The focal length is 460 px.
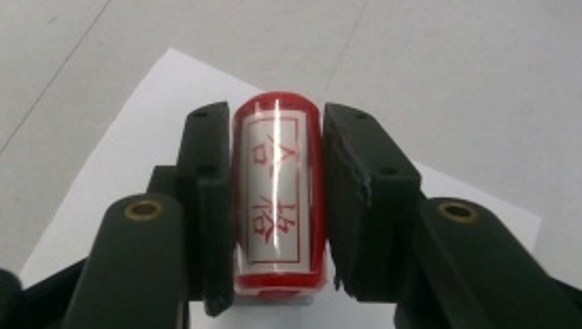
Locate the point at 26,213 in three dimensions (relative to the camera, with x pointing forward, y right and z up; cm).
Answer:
(14.2, -8.7, -1.6)

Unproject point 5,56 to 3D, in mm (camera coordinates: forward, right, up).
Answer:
(162, -106, 40)

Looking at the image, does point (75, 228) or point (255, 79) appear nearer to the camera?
point (75, 228)

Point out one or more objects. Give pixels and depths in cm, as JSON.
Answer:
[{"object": "red stamp", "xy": [279, 192], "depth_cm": 10.3}]

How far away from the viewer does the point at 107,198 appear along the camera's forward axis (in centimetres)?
14.8

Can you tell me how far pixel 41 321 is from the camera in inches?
2.66

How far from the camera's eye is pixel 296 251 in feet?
0.330

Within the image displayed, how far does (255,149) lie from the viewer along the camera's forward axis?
0.351 ft

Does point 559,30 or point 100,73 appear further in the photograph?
point 559,30

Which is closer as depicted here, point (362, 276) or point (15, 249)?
point (362, 276)

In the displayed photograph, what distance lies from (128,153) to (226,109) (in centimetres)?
5.9

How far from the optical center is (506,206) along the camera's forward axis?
6.64 inches

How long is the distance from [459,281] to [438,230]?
12mm

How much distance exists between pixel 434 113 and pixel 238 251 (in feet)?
0.353

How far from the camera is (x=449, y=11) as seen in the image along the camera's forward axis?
199mm

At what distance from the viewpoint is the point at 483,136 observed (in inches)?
7.02

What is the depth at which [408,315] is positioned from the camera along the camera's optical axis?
0.275 feet

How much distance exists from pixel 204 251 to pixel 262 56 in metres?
0.108
